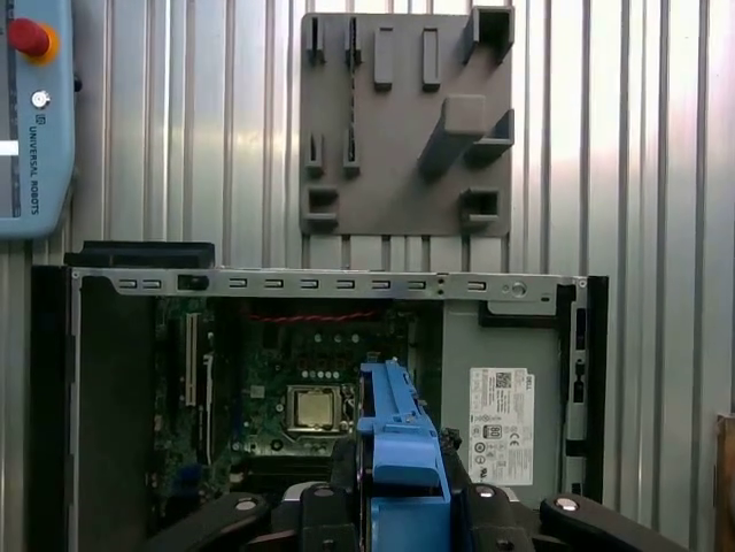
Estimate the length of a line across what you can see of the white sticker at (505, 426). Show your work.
Real size ≈ 4.2 cm
Edge pixels: (470, 426), (533, 427)
Apparent size = √((533 − 470)² + (427 − 426)²) = 63 px
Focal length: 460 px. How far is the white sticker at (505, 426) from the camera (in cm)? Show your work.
Depth = focal length × real size ÷ apparent size = 460 × 4.2 ÷ 63 = 30.7 cm
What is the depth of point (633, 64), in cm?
45.3
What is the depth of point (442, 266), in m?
0.45
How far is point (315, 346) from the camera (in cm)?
43.5
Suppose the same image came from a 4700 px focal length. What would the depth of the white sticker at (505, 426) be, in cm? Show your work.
Depth = focal length × real size ÷ apparent size = 4700 × 4.2 ÷ 63 = 313.3 cm
